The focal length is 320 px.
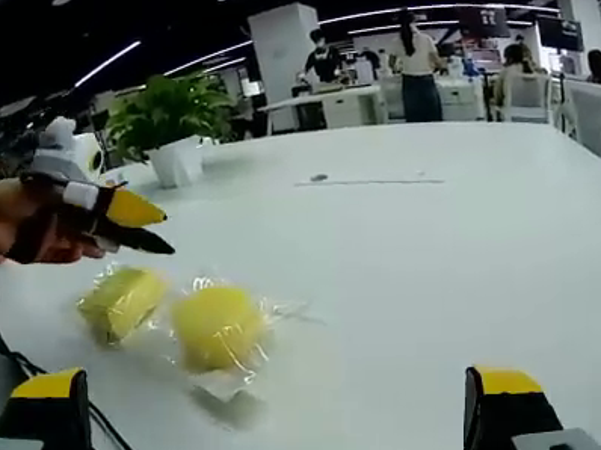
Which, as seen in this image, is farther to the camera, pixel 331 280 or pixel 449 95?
pixel 449 95

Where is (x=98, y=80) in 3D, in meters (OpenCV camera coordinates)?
(-3.950, -2.941, 4.934)

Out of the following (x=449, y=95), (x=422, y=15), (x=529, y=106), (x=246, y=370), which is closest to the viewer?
(x=246, y=370)

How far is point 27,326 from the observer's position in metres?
0.34

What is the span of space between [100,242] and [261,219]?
0.935 ft

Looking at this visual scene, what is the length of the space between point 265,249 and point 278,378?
21.9 cm

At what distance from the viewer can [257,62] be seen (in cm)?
535.8

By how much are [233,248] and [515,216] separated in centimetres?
41.3

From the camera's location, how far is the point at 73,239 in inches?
10.76

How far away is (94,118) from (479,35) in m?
5.87

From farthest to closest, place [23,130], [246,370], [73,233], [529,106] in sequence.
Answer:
[23,130] > [529,106] > [73,233] > [246,370]

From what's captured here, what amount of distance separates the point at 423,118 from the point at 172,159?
7.779 ft

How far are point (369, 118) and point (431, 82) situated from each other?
90.2 cm

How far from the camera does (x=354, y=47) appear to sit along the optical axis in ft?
18.81

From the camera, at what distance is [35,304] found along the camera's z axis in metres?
0.40

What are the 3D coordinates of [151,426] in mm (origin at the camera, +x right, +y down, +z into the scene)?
(-117, 162, 197)

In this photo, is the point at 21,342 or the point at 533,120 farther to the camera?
the point at 533,120

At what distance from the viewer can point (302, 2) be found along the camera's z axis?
193.05 inches

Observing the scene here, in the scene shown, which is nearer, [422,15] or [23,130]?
[23,130]

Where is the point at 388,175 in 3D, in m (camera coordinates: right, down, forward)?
(0.173, -0.096, 0.602)

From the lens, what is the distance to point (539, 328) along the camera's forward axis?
208 millimetres

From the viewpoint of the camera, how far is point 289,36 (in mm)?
4989

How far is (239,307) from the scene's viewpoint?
10.32 inches
